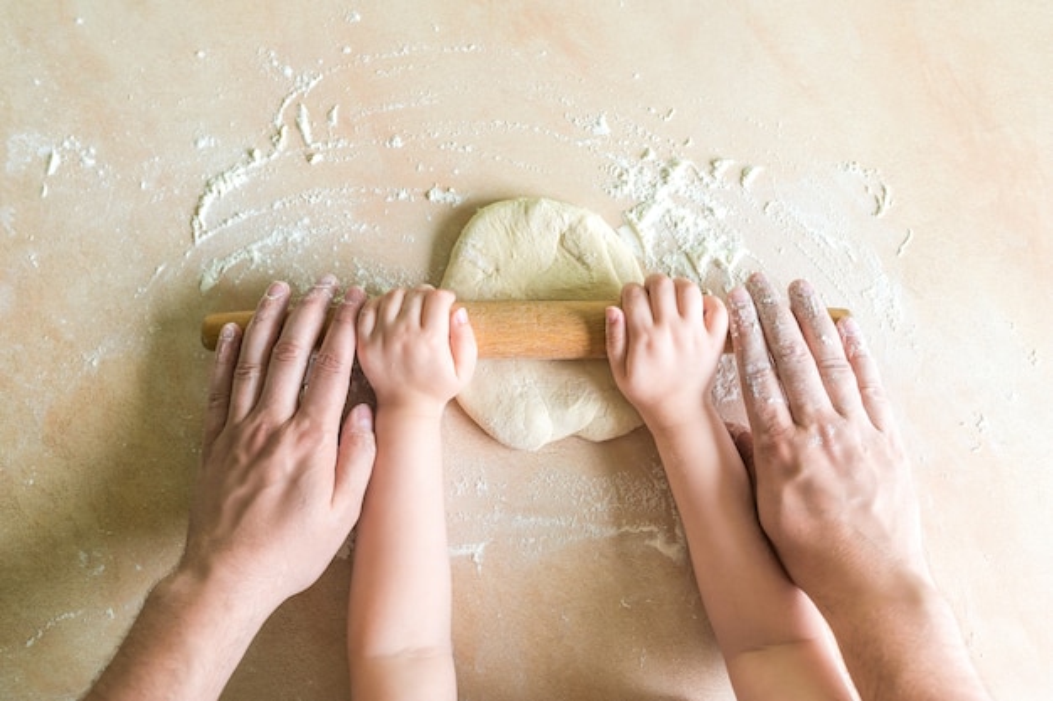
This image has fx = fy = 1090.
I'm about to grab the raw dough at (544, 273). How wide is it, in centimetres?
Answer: 11.9
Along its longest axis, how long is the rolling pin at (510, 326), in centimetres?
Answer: 36.7
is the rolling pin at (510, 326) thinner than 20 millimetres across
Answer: nope
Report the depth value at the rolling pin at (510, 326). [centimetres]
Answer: 62.3
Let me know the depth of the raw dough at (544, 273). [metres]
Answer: 0.658
